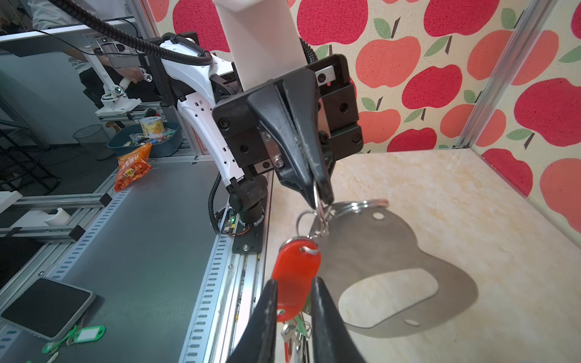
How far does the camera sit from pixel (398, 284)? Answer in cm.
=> 42.0 centimeters.
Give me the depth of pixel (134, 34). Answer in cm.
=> 65.6 centimeters.
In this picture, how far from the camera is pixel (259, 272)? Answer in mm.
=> 453 millimeters.
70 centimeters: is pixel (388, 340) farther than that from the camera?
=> No.
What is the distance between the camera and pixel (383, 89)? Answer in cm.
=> 66.7 centimeters.
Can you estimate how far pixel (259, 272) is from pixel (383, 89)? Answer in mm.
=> 629 millimeters.
